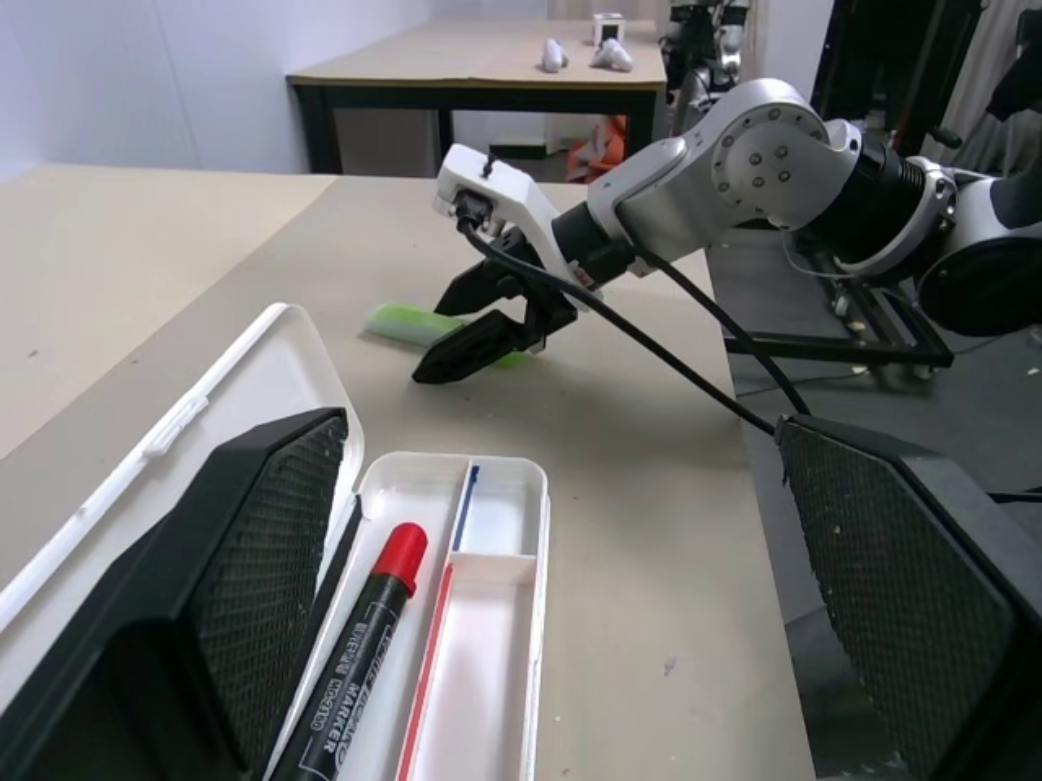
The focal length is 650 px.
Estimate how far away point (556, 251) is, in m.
0.35
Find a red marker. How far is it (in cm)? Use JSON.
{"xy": [323, 733], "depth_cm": 20.4}
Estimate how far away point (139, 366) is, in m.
0.43
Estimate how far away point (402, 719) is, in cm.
22.6
